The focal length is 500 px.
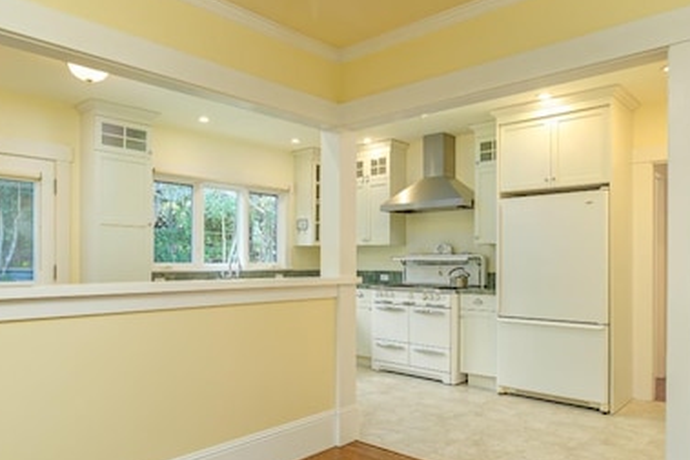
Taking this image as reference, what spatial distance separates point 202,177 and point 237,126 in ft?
2.51

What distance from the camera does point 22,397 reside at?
6.59 ft

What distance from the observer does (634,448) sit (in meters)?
3.47

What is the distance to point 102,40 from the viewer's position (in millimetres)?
2322

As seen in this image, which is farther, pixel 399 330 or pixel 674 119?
pixel 399 330

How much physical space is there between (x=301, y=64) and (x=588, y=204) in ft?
8.97

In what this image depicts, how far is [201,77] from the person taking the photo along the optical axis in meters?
2.71

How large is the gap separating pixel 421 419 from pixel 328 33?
117 inches

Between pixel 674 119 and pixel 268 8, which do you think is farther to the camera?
pixel 268 8

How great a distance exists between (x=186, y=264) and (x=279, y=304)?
2.87 meters

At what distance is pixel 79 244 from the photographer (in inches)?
183

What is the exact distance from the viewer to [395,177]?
6.14 metres

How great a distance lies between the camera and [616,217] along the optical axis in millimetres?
4398

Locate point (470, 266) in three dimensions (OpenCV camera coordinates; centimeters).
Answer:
(138, 42, 561)

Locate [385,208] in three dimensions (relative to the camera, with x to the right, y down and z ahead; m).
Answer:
(0.45, -0.24, 5.86)

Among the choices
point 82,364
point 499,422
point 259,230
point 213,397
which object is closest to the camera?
point 82,364

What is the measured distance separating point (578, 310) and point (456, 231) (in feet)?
5.90

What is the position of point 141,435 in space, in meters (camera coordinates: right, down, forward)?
(-1.02, 1.02, 2.39)

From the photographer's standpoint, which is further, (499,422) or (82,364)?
(499,422)

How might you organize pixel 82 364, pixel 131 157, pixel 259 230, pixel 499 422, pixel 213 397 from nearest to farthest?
pixel 82 364
pixel 213 397
pixel 499 422
pixel 131 157
pixel 259 230

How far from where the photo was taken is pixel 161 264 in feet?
17.6

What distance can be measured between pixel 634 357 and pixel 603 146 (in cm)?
205

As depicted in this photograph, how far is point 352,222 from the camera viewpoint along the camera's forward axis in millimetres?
3613
